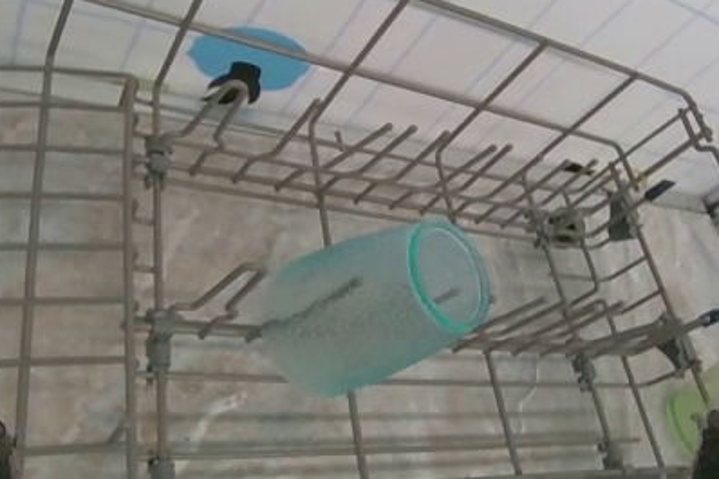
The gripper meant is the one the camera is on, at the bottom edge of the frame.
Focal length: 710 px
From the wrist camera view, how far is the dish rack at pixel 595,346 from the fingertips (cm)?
About 44.5 centimetres.
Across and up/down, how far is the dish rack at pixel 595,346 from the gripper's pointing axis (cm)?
Right 17.3 centimetres, then down 24.1 centimetres.
